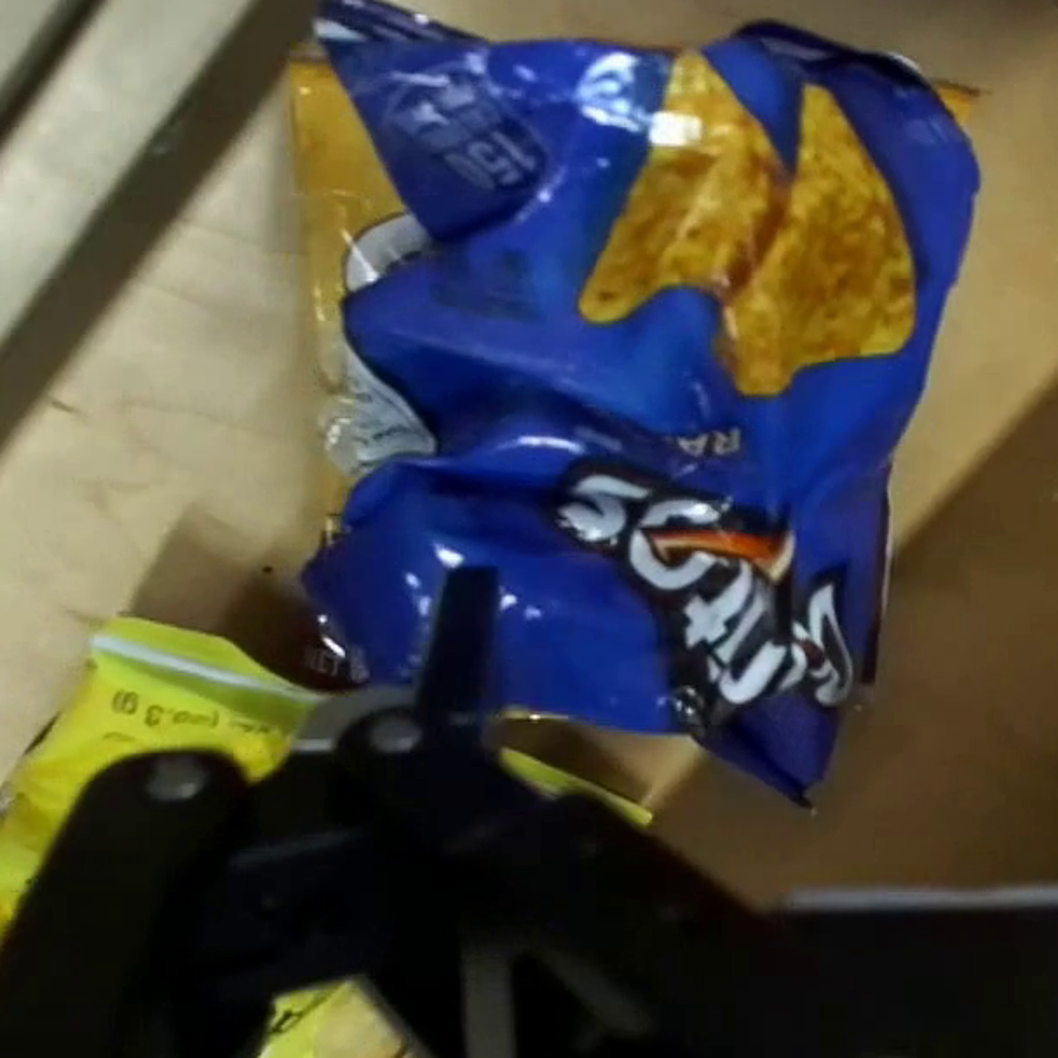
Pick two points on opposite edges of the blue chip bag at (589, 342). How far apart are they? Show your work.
Real size: about 9.7 cm
Endpoints: (508, 713), (654, 48)
Size in pixels = sqrt((654 - 508)^2 + (713 - 48)^2) = 681 px
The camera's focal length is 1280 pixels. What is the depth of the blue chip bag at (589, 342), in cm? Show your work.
Distance from the camera = focal length * real size / size in pixels = 1280 * 9.7 / 681 = 18.2 cm
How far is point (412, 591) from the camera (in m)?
0.179
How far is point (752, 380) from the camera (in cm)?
18.6
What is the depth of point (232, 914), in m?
0.108
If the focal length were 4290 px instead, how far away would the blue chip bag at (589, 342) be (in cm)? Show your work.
Distance from the camera = focal length * real size / size in pixels = 4290 * 9.7 / 681 = 61.1 cm
